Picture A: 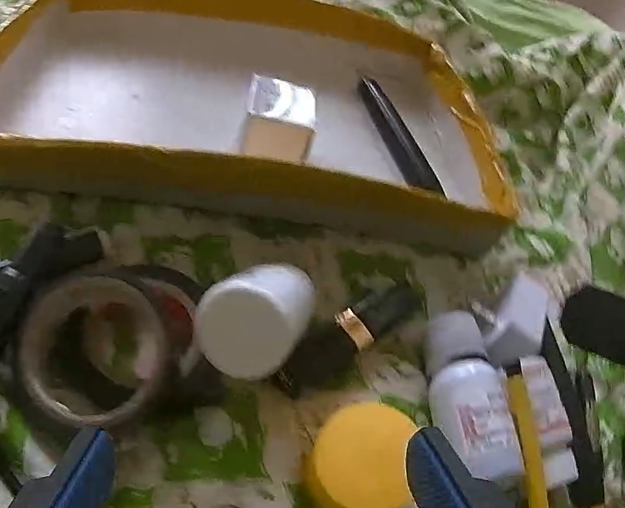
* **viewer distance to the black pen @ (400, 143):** 29.5 cm
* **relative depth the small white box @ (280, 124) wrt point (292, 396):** 4.9 cm
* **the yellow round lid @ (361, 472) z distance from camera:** 14.3 cm
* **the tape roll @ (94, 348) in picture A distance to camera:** 16.4 cm
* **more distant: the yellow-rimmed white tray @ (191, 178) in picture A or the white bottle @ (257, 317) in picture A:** the yellow-rimmed white tray
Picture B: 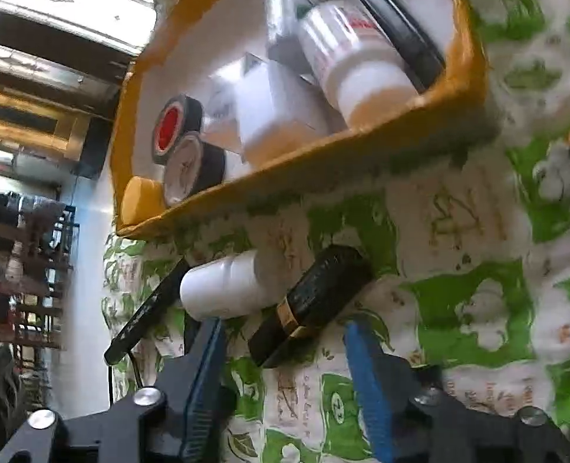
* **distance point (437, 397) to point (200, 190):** 18.8 cm
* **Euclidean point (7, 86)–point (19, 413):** 295.2 cm
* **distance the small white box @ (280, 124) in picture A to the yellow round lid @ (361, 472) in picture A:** 16.3 cm
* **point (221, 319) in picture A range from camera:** 15.5 cm
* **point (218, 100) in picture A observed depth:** 28.3 cm
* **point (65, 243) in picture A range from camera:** 17.4 cm
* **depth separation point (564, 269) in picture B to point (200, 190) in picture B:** 13.3 cm
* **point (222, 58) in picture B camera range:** 26.2 cm
